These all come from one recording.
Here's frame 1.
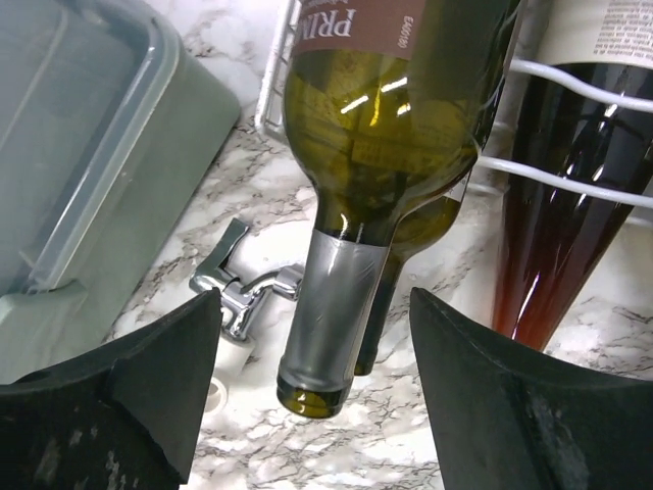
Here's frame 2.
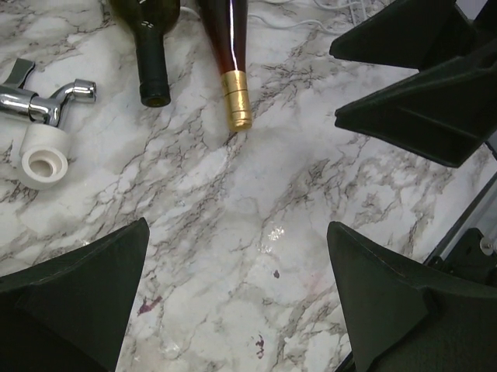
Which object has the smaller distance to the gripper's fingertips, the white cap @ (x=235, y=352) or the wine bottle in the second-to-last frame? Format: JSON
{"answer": "wine bottle"}

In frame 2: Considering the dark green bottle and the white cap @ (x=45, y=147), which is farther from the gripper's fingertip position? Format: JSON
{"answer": "dark green bottle"}

